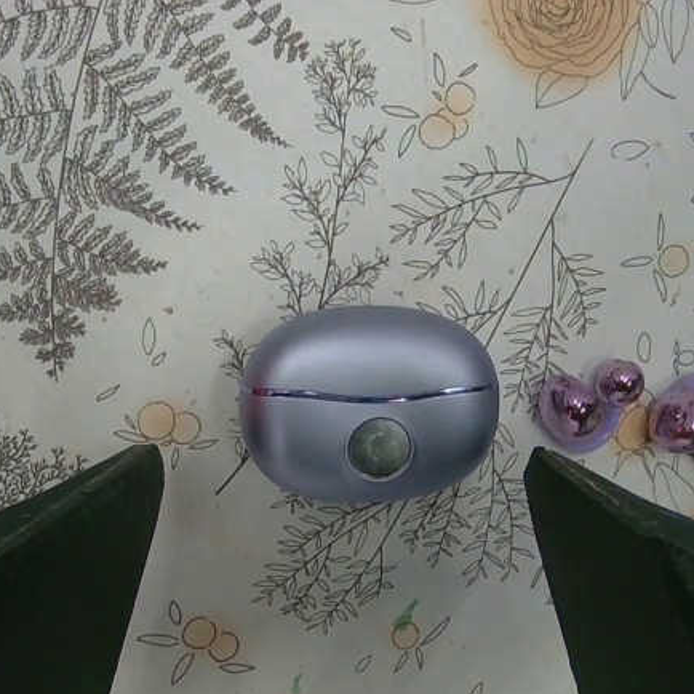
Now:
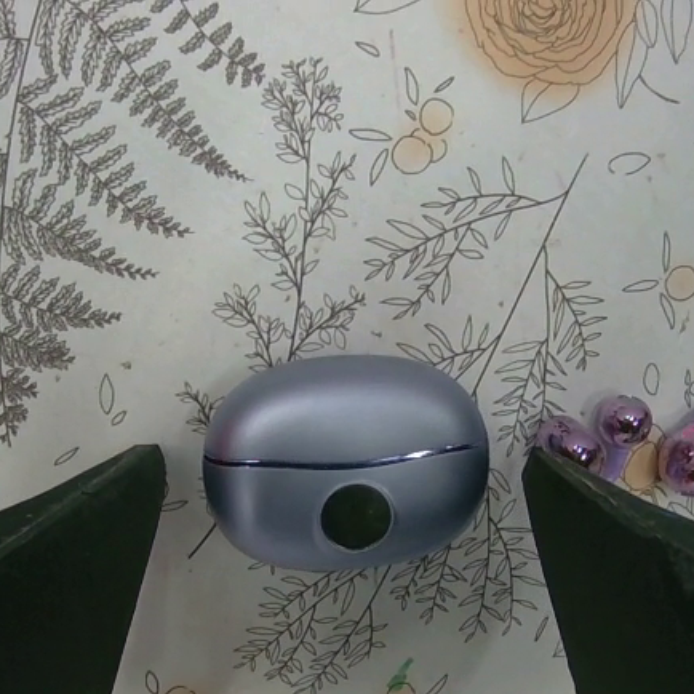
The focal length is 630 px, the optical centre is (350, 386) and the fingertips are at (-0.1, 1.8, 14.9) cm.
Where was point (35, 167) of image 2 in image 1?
[97, 123]
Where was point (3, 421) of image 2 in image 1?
[52, 357]
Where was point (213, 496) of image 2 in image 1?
[249, 425]
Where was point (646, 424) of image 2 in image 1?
[639, 386]
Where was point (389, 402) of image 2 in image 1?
[413, 344]
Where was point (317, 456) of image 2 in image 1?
[347, 390]
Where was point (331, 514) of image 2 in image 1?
[357, 443]
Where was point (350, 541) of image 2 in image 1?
[373, 470]
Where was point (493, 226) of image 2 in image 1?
[506, 200]
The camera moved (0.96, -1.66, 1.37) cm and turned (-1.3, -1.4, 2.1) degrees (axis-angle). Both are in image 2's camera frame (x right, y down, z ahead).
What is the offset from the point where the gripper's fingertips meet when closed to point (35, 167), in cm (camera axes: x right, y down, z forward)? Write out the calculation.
Same point in image 1: (97, 123)
Lens distortion: small
Corrected for the turn = (97, 123) rotated by (1.3, 1.4, -2.1) degrees = (103, 118)
Shift in x = 103 - 35 = 68 px
Pixels from centre = 103 - 350 = -247 px
Depth = (focal length * move right - pixels from centre * move ahead) / shift = (630 * 0.96 - (-247) * 1.37) / 68 = (604.8 - (-338.39)) / 68 = 943.19 / 68 = 13.9 cm
Right of the camera = (x - centre x) * depth / focal length = (35 - 350) * 13.9 / 630 = -7.0 cm
Down from the camera = (y - centre y) * depth / focal length = (167 - 386) * 13.9 / 630 = -4.8 cm
From the fingertips = (right, down, depth) - fingertips = (-7.0, -4.8, 13.9) - (-0.1, 1.8, 14.9) = (-6.9, -6.6, -1.0) cm
Between the fingers? no
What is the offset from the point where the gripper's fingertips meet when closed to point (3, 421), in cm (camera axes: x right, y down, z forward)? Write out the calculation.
Same point in image 1: (52, 357)
Lens distortion: small
Corrected for the turn = (52, 357) rotated by (1.3, 1.4, -2.1) degrees = (69, 354)
Shift in y = 354 - 421 = -67 px
Pixels from centre = 354 - 386 = -32 px
Depth = (focal length * move down - pixels from centre * move ahead) / shift = (630 * (-1.66) - (-32) * 1.37) / (-67) = (-1045.8 - (-43.84)) / (-67) = -1001.96 / (-67) = 15.0 cm
Right of the camera = (x - centre x) * depth / focal length = (3 - 350) * 15.0 / 630 = -8.3 cm
Down from the camera = (y - centre y) * depth / focal length = (421 - 386) * 15.0 / 630 = 0.8 cm
From the fingertips = (right, down, depth) - fingertips = (-8.3, 0.8, 15.0) - (-0.1, 1.8, 14.9) = (-8.2, -1.0, 0.1) cm
Between the fingers? no
